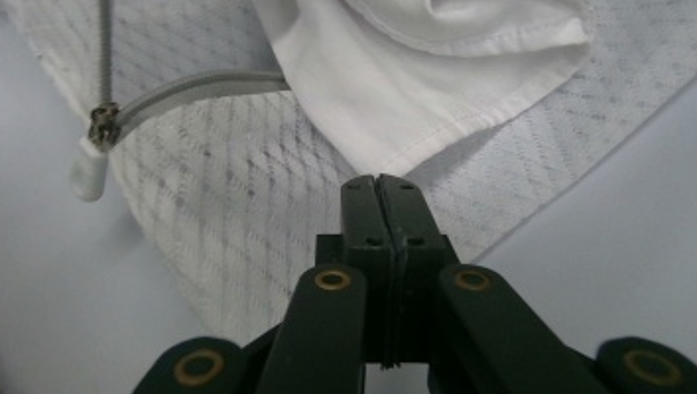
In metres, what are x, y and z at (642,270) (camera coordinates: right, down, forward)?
(0.079, 0.020, 0.117)

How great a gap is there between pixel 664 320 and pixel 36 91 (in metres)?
0.203

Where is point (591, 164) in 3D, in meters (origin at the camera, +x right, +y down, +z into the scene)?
(0.070, -0.009, 0.125)

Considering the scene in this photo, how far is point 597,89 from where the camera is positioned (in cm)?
13.1

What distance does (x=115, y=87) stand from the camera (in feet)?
0.454

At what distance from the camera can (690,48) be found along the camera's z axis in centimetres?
13.1

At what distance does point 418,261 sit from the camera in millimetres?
73

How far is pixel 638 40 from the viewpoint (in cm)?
13.3

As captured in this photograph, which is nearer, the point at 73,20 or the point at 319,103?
the point at 319,103

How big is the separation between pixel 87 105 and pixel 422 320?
0.414 feet

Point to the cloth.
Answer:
[408, 79]

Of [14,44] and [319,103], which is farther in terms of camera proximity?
[14,44]

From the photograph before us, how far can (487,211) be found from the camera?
12.3 centimetres

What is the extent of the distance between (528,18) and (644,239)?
0.239 ft

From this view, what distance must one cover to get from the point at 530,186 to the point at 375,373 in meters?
0.068

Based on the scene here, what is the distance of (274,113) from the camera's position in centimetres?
10.8

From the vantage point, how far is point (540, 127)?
12.9cm
